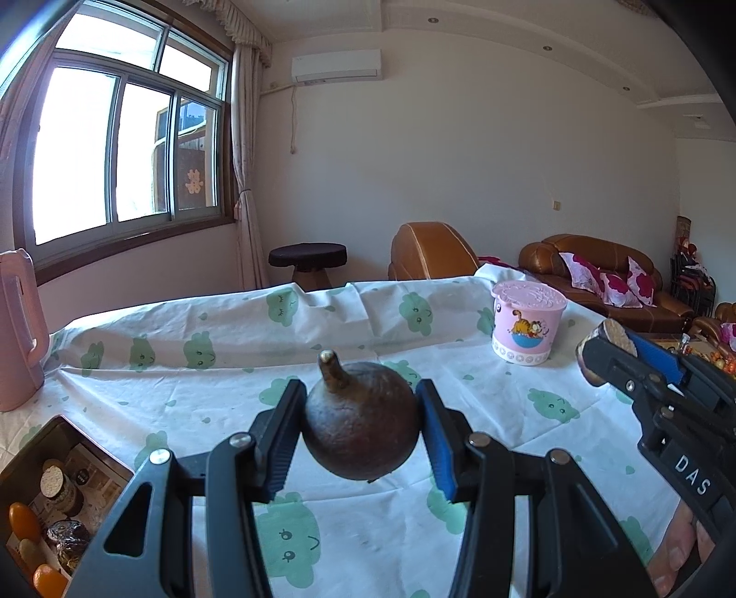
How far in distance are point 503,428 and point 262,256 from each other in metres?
2.340

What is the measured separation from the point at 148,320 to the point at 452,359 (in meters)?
0.409

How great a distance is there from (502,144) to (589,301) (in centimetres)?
155.7

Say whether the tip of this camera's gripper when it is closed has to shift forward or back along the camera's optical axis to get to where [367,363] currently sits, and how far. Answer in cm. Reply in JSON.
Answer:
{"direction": "back", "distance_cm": 1.8}

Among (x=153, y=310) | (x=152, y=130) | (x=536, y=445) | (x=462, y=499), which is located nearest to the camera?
(x=462, y=499)

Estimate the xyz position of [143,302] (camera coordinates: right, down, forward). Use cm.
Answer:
(-115.3, -6.5, 117.3)

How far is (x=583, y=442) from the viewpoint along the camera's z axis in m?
0.177

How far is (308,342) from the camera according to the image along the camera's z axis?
33.1 cm

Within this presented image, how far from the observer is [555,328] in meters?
0.286

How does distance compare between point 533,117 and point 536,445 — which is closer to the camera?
point 536,445

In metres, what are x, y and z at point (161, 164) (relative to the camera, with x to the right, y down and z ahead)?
(-1.259, -0.954, 1.260)

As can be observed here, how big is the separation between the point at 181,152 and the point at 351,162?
1383mm

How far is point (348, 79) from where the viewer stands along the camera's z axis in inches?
72.25

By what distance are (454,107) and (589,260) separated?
1.833 metres

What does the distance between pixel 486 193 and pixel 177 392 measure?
2.581m

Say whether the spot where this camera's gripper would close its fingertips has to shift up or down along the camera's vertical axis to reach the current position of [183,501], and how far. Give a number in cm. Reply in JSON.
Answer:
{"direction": "down", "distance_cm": 2.0}

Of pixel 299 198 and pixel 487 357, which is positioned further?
pixel 299 198

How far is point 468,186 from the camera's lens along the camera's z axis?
2.139 m

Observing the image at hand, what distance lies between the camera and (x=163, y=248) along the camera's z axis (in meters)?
1.309

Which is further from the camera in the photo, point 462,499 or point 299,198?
point 299,198

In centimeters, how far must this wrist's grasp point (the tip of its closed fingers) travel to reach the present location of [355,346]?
21.2

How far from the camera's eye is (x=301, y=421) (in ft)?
0.329

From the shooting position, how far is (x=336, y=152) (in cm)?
212.6

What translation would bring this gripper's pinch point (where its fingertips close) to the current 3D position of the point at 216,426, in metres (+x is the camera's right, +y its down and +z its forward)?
(-0.129, 0.066, 0.086)

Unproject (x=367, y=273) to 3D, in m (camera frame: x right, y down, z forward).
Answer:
(0.070, -0.369, 2.486)

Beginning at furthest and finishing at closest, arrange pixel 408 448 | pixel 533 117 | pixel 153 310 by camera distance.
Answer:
pixel 533 117 > pixel 153 310 > pixel 408 448

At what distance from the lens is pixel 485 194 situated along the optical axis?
214.8cm
